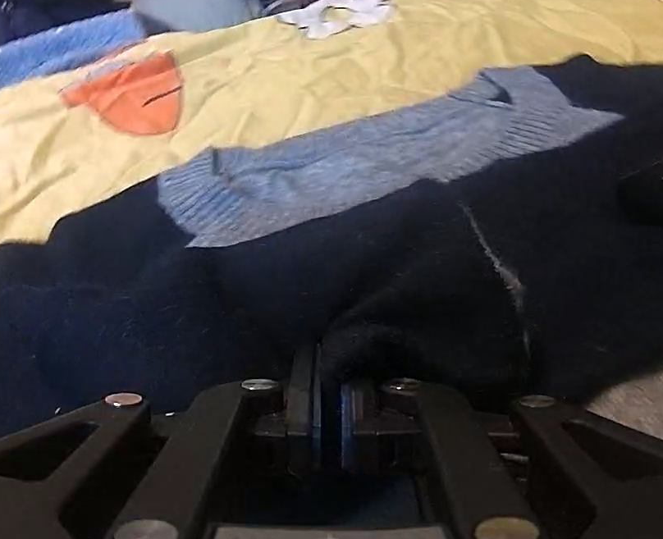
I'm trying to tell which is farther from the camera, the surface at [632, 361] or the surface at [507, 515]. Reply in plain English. Given the surface at [632, 361] and the surface at [507, 515], the farther one from the lens is the surface at [632, 361].
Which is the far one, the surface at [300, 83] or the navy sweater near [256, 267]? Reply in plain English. In this photo, of the surface at [300, 83] and the navy sweater near [256, 267], the more distant one is the surface at [300, 83].
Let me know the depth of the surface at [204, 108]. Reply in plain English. By my estimate, the surface at [204, 108] is 14.2 inches from the camera.
